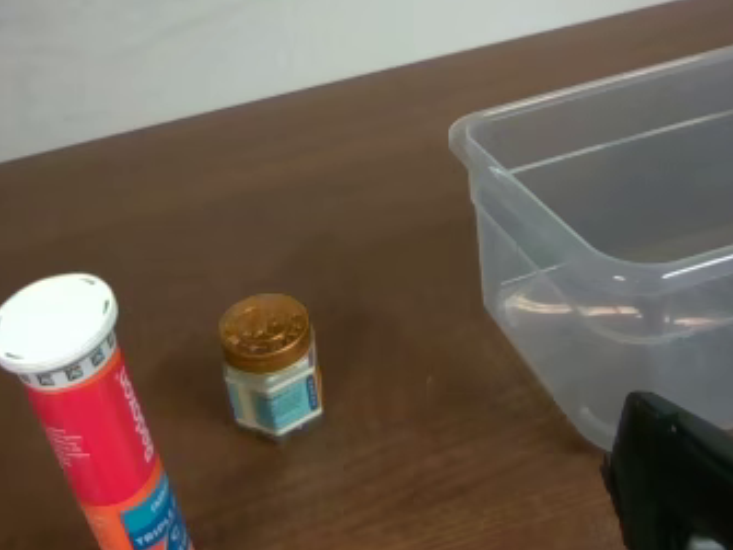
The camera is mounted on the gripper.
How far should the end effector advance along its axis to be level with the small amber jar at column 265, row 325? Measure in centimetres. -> 16.7 cm
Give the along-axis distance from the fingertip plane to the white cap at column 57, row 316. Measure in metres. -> 0.074 m
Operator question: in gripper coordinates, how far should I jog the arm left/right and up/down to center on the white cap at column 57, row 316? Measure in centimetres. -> Left 5.4 cm; down 3.6 cm
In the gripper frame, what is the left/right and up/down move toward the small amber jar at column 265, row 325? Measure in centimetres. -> Left 0.4 cm; down 11.0 cm
